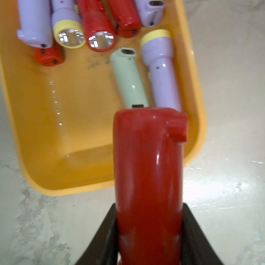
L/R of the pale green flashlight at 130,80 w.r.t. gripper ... Left
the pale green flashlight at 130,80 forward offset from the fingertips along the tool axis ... 15 cm
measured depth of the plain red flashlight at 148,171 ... 6 cm
